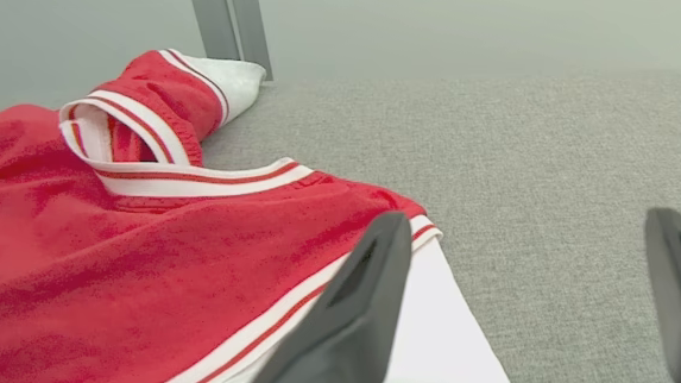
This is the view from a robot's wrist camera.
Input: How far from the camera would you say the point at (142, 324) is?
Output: Approx. 9.9 inches.
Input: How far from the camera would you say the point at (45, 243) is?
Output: Approx. 11.9 inches.
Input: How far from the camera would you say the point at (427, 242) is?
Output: Approx. 11.3 inches.
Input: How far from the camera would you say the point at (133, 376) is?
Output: Approx. 9.5 inches.
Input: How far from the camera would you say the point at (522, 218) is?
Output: Approx. 12.1 inches.
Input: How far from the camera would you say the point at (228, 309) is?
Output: Approx. 10.2 inches.
